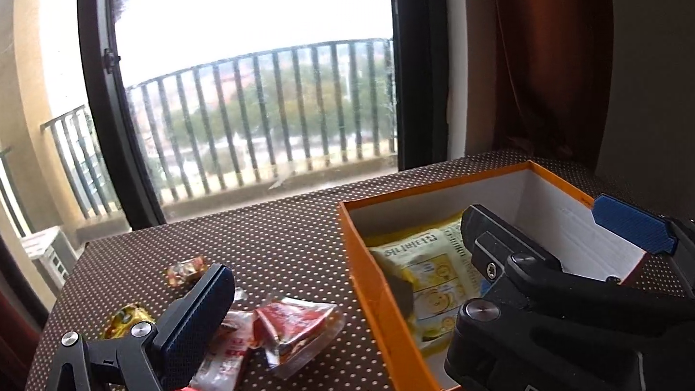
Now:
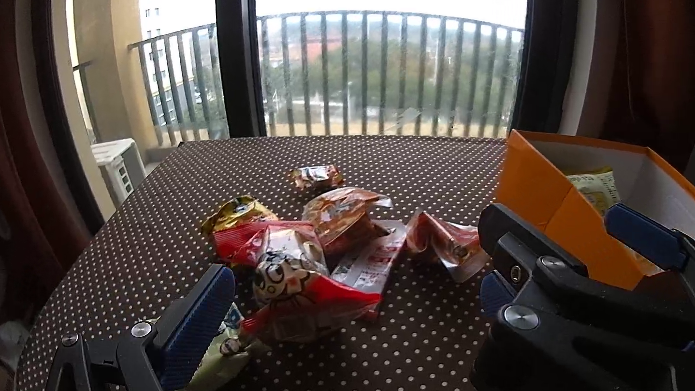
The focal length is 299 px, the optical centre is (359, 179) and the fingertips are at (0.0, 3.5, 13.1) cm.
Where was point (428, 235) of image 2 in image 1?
[261, 333]
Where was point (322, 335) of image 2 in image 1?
out of view
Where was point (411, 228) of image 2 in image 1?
[250, 325]
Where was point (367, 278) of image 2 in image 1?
[224, 372]
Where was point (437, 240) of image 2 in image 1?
[268, 338]
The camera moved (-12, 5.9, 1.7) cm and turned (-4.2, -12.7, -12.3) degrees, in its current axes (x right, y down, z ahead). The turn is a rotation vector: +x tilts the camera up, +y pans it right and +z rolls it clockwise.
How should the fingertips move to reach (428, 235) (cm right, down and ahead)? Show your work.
In image 1: (261, 333)
Lens distortion: too large to triangulate
Estimated depth ~ 25.0 cm
Right of the camera ~ 6.0 cm
Down from the camera ~ 4.8 cm
Offset = (right, down, depth) - fingertips = (6.0, 4.8, 25.0) - (0.0, 3.5, 13.1) = (6.0, 1.3, 11.9) cm
Would the fingertips close on that exact spot? no
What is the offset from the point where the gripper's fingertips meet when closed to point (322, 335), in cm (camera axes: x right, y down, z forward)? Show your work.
In image 1: out of view, so can't triangulate
Estimated depth ~ 19.7 cm
Right of the camera ~ -2.7 cm
Down from the camera ~ 11.4 cm
Offset = (right, down, depth) - fingertips = (-2.7, 11.4, 19.7) - (0.0, 3.5, 13.1) = (-2.7, 7.9, 6.6) cm
Would the fingertips close on that exact spot? no
